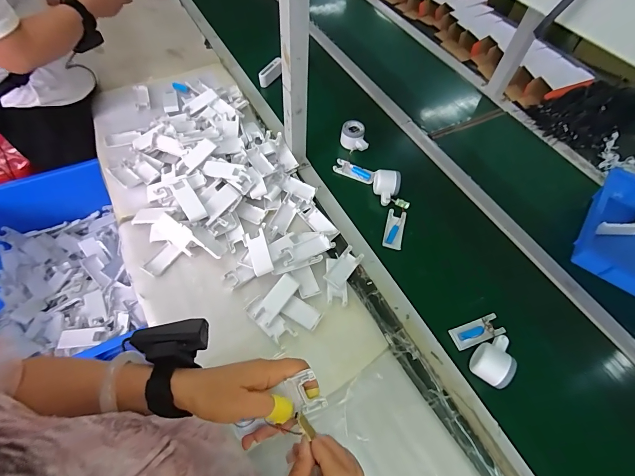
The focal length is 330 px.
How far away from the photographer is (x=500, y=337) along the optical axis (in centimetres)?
58.1

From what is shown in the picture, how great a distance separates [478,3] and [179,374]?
156.7cm

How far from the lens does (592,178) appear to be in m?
0.866

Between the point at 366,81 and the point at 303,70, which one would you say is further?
the point at 366,81

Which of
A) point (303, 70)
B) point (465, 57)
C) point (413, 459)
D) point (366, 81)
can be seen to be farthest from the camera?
point (465, 57)

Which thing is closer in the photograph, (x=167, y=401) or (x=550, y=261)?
(x=167, y=401)

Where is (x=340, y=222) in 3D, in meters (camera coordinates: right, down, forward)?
(0.049, -0.034, 0.726)

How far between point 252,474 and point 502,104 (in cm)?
114.0

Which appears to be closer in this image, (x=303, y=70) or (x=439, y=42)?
(x=303, y=70)

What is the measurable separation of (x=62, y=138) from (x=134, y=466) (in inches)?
43.26

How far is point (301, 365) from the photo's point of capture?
13.39 inches

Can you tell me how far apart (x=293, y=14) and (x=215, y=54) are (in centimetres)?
56.7

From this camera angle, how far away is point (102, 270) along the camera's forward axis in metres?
0.806

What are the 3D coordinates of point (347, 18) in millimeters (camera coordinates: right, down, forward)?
(129, -937, 1408)

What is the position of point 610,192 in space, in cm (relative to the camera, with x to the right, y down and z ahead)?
(69.8, -10.8, 78.7)

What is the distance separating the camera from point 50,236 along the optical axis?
0.917 meters

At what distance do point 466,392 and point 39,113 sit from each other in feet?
4.167

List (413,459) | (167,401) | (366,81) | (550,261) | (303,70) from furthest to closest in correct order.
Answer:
(366,81) > (550,261) > (303,70) > (413,459) > (167,401)

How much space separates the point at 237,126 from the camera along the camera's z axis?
2.692ft

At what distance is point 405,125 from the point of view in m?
0.940

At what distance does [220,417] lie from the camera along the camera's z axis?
0.988ft

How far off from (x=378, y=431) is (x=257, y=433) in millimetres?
262

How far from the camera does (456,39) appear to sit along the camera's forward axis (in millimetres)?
1151
